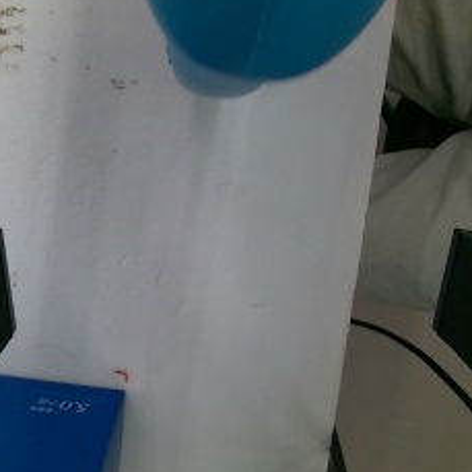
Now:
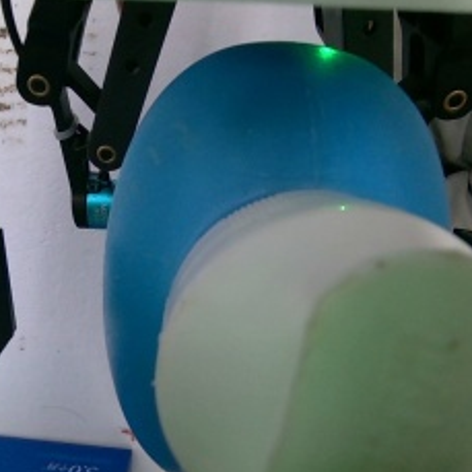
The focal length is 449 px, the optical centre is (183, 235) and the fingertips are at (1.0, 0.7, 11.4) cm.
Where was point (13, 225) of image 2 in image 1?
[7, 156]
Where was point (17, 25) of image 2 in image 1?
out of view
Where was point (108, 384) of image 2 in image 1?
[102, 324]
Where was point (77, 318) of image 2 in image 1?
[71, 254]
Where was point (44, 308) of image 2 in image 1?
[37, 242]
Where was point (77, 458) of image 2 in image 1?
[68, 395]
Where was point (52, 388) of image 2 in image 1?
[44, 326]
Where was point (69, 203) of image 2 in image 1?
[65, 133]
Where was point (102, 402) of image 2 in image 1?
[95, 342]
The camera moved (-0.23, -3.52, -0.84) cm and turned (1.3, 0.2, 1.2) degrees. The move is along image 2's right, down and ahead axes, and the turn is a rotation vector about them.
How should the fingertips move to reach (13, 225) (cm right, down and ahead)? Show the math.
Same point in image 1: (7, 156)
Lens distortion: small
Without the rotation = (7, 156) rotated by (-1.3, -0.2, -1.2) degrees = (4, 170)
Parallax in y = 170 − 225 = -55 px
Pixels from centre = 170 − 235 = -65 px
Depth = (focal length × move down − pixels from centre × move ahead) ÷ parallax = (449 × (-3.52) − (-65) × (-0.84)) ÷ (-55) = (-1580.48 − 54.6) ÷ (-55) = -1635.08 ÷ (-55) = 29.7 cm
Right of the camera = (x − centre x) × depth ÷ focal length = (13 − 183) × 29.7 ÷ 449 = -11.2 cm
Down from the camera = (y − centre y) × depth ÷ focal length = (225 − 235) × 29.7 ÷ 449 = -0.7 cm
From the fingertips = (right, down, depth) − fingertips = (-11.2, -0.7, 29.7) − (1.0, 0.7, 11.4) = (-12.2, -1.4, 18.3) cm
Is that point where the fingertips would close? no
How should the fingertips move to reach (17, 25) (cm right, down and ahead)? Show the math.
Same point in image 1: out of view, so can't triangulate
Depth ≈ 27.8 cm
Right of the camera ≈ -10.4 cm
Down from the camera ≈ -13.1 cm
From the fingertips = (right, down, depth) − fingertips = (-10.4, -13.1, 27.8) − (1.0, 0.7, 11.4) = (-11.4, -13.8, 16.4) cm
Is that point where the fingertips would close? no
